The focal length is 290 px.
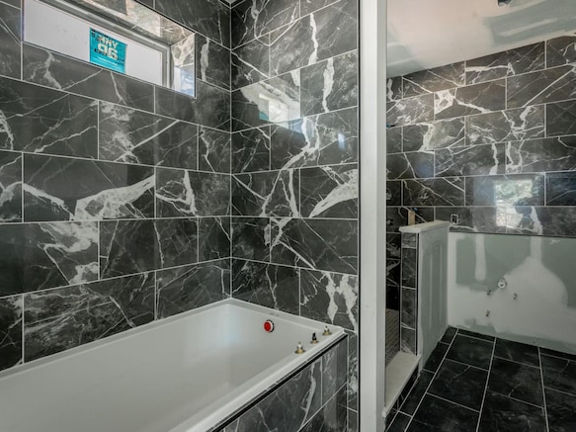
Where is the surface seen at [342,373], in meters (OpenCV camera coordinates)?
(0.29, 0.83, 1.57)

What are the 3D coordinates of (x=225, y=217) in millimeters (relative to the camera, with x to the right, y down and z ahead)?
(-441, 14, 2081)

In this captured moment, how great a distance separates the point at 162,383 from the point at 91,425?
35 cm

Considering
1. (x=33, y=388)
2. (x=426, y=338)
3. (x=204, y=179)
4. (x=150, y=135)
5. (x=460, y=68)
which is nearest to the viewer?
(x=33, y=388)

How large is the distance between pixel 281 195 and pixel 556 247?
8.19 feet

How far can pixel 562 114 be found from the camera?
2.55 metres

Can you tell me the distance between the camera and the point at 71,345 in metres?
1.36

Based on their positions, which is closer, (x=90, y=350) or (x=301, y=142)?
(x=90, y=350)

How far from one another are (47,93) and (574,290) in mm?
3844

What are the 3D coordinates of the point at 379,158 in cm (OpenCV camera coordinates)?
(47, -29, 152)

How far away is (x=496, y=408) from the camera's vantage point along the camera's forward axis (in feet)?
6.05

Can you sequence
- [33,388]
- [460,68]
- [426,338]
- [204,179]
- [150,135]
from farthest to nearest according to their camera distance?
[460,68] > [426,338] > [204,179] > [150,135] > [33,388]

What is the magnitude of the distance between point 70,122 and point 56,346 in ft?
3.36

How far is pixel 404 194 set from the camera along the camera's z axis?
337 cm

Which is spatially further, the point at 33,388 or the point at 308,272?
the point at 308,272

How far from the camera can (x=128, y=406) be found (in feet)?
4.73

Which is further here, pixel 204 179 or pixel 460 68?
pixel 460 68

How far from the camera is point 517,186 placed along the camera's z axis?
272 centimetres

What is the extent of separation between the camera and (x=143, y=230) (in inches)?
63.6

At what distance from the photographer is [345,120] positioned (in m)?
1.57

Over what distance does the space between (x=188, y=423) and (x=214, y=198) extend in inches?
52.9

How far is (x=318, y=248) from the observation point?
169 centimetres

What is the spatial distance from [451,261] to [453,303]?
0.44 metres
